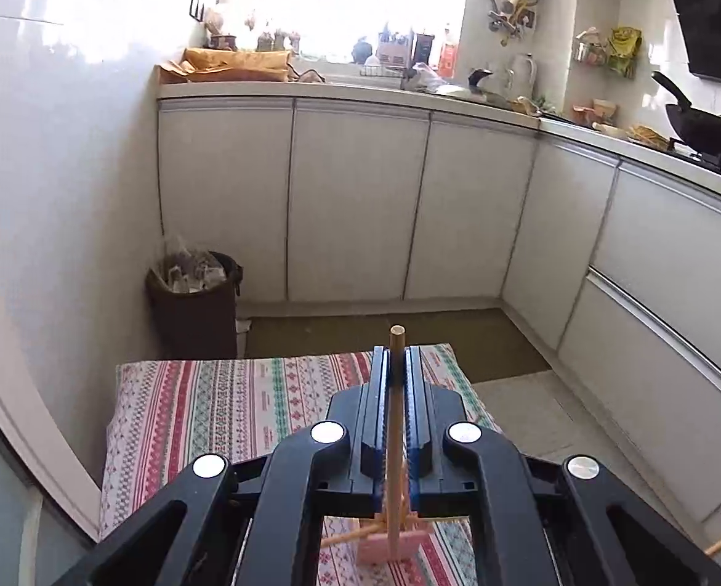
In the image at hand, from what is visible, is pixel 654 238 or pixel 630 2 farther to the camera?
pixel 630 2

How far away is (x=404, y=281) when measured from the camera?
1.294 meters

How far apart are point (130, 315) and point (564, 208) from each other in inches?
48.75

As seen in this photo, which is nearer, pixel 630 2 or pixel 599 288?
pixel 599 288

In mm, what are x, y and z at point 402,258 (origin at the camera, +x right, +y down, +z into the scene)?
(138, -114, 1246)

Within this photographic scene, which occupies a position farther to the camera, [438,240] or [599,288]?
[438,240]

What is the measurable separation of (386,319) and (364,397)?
49.51 inches

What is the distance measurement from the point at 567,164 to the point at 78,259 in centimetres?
126.3

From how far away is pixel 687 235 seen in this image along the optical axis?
59.5 centimetres

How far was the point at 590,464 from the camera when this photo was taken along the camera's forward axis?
0.064m

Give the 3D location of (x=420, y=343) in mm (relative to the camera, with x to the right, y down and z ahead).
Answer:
(200, 170, 1255)

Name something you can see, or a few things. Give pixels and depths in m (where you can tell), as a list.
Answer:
- table stand white cabinets [356,196]: 1.104 m
- patterned tablecloth [252,405]: 0.553 m
- pink block [380,544]: 0.321 m
- pale wooden chopstick [394,436]
- dark waste bin [193,304]: 0.887 m

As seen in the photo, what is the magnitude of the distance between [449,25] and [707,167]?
1.306m

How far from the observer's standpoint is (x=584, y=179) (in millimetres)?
918

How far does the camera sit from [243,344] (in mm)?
1168

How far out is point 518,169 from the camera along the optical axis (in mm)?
1151

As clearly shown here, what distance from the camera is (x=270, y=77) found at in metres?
0.889

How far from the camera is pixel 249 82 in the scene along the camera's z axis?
0.867m
